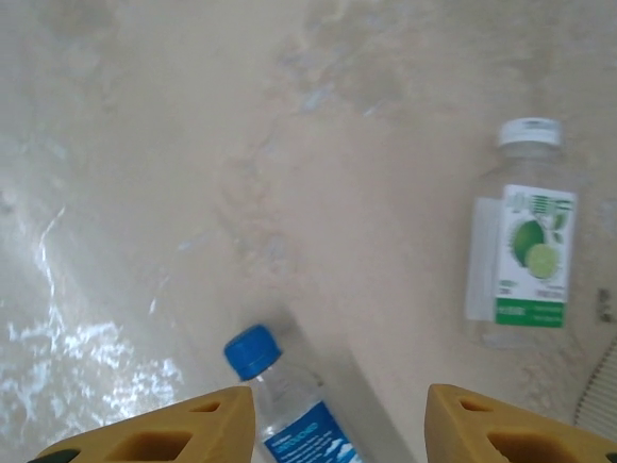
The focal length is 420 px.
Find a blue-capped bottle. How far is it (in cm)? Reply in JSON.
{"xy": [309, 442], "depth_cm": 23.4}
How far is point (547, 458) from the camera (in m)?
0.070
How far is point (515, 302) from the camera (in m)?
0.274
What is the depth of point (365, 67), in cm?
29.9
